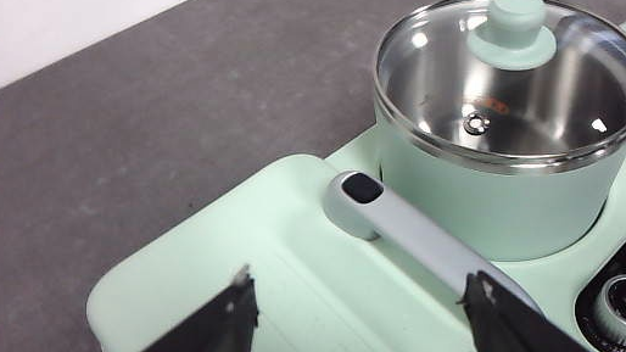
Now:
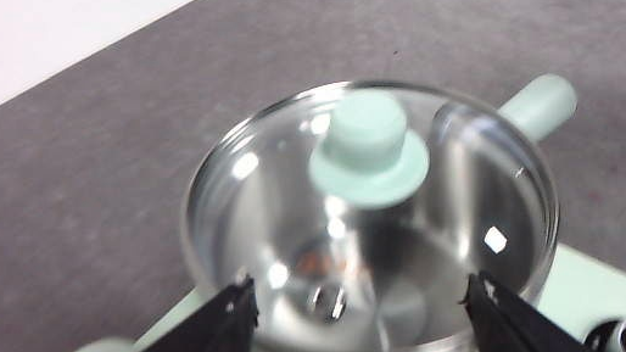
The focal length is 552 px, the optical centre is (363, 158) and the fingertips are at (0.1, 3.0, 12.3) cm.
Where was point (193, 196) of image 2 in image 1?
[381, 51]
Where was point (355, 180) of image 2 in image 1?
[499, 51]
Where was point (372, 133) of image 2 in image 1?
[521, 15]
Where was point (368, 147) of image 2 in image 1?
[517, 24]
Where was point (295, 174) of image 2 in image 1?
[448, 58]
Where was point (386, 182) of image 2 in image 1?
[523, 54]
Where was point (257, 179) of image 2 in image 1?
[425, 53]
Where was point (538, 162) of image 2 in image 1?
out of view
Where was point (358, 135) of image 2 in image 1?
[511, 15]
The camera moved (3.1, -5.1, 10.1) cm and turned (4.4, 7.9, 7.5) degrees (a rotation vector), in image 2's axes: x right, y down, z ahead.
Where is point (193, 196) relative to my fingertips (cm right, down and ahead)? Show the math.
Same point in image 1: (381, 51)
Lens distortion: small
Corrected for the turn = (381, 51) rotated by (-4.4, -7.9, -7.5) degrees = (294, 97)
Disparity in x = 294 - 193 = 101 px
Pixels from centre = 294 - 363 = -69 px
Depth = (focal length * move right - pixels from centre * move ahead) / disparity = (552 * 3.1 - (-69) * 10.1) / 101 = (1711.2 - (-696.9)) / 101 = 2408.1 / 101 = 23.8 cm
Right of the camera = (x - centre x) * depth / focal length = (193 - 363) * 23.8 / 552 = -7.3 cm
Down from the camera = (y - centre y) * depth / focal length = (196 - 158) * 23.8 / 552 = 1.6 cm
From the fingertips = (right, down, depth) - fingertips = (-7.3, 1.6, 23.8) - (0.1, 3.0, 12.3) = (-7.4, -1.4, 11.5) cm
Between the fingers? no
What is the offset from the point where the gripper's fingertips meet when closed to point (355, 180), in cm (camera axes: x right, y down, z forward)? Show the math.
Same point in image 1: (499, 51)
Lens distortion: small
Corrected for the turn = (499, 51) rotated by (-4.4, -7.9, -7.5) degrees = (408, 85)
Disparity in y = 85 - 180 = -95 px
Pixels from centre = 85 - 158 = -73 px
Depth = (focal length * move down - pixels from centre * move ahead) / disparity = (552 * (-5.1) - (-73) * 10.1) / (-95) = (-2815.2 - (-737.3)) / (-95) = -2077.9 / (-95) = 21.9 cm
Right of the camera = (x - centre x) * depth / focal length = (355 - 363) * 21.9 / 552 = -0.3 cm
Down from the camera = (y - centre y) * depth / focal length = (180 - 158) * 21.9 / 552 = 0.9 cm
From the fingertips = (right, down, depth) - fingertips = (-0.3, 0.9, 21.9) - (0.1, 3.0, 12.3) = (-0.4, -2.1, 9.6) cm
Between the fingers? no
